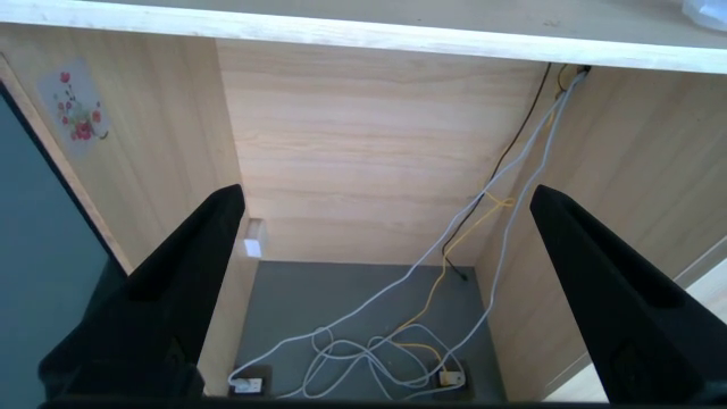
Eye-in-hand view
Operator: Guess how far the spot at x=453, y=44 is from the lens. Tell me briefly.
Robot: 27.8 centimeters from the camera.
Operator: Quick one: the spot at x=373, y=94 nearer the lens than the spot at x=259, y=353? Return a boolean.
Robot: True
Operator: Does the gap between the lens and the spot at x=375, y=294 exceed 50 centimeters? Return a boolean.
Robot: True
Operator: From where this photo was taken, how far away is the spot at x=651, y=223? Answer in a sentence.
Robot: I'd say 61.1 centimeters.
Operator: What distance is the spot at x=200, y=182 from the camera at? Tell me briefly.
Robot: About 70.9 centimeters.
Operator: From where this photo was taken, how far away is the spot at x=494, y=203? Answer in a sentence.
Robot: Its depth is about 106.7 centimeters.
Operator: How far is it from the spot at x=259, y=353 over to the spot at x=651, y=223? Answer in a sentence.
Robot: My estimate is 92.6 centimeters.
